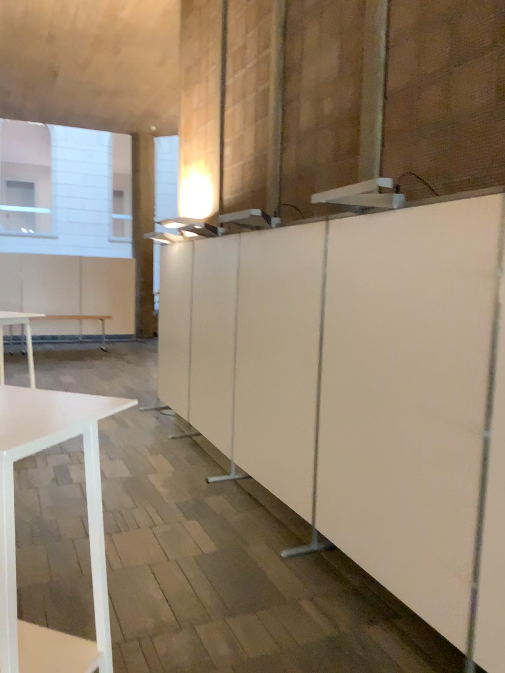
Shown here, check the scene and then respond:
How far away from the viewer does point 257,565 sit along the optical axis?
3.09 metres

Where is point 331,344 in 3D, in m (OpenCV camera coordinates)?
(0.44, 0.08, 3.10)

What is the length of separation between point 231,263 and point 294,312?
106cm

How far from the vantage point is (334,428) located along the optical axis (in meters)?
3.08

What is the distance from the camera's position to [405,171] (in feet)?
9.48

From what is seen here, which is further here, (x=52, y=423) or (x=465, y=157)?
(x=465, y=157)

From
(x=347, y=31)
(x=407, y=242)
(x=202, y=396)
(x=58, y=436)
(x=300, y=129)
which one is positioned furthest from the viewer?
(x=202, y=396)

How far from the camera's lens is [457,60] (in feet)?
8.33

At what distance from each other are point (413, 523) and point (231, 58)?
4.23 m

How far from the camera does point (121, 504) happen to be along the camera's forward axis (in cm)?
385

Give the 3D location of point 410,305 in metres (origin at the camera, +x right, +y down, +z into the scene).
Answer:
(0.71, -0.11, 2.49)

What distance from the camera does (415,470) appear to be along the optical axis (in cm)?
246

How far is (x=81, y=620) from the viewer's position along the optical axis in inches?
99.3

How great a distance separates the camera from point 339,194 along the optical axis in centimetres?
244

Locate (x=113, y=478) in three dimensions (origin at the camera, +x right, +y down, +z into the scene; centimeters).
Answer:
(-106, 114, 427)

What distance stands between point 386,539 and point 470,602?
0.54 metres

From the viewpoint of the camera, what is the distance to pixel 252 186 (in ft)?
15.1

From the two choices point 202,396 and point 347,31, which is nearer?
point 347,31

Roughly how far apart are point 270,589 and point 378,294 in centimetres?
160

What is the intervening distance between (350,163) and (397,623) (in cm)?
249

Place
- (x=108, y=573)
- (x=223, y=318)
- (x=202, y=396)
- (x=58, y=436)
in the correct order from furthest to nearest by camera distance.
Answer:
(x=202, y=396) → (x=223, y=318) → (x=108, y=573) → (x=58, y=436)

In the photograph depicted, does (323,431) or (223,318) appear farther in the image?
(223,318)

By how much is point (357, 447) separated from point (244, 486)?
1642mm
